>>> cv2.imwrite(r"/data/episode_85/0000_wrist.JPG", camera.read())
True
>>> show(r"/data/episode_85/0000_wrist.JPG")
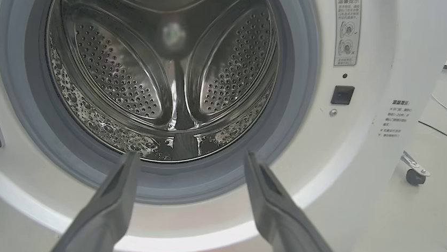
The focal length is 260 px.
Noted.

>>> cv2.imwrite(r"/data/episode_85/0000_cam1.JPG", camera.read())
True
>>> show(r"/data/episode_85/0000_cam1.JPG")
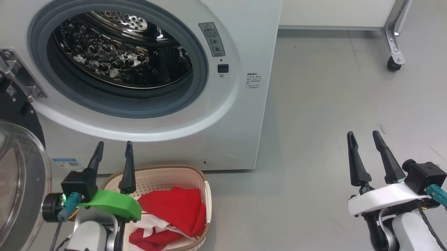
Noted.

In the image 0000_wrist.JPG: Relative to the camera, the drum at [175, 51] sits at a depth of 57.3 cm.
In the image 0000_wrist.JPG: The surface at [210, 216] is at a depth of 35.0 cm.
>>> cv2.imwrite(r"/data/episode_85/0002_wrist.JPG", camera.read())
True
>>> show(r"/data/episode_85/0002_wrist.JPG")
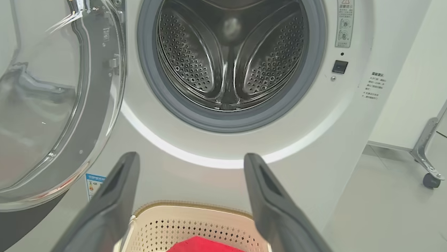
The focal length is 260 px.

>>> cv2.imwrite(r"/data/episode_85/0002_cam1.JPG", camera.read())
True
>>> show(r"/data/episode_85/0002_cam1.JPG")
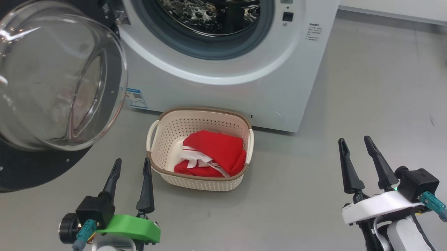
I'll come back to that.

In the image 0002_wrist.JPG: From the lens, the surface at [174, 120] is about 51.9 cm away.
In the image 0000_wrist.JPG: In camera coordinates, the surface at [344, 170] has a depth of 32.7 cm.
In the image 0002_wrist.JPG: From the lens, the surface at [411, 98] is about 111.4 cm away.
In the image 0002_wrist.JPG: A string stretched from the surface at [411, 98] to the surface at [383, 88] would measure 81.8 cm.
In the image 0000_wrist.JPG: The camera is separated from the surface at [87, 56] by 55.7 cm.
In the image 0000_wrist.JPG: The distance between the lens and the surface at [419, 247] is 79.8 cm.
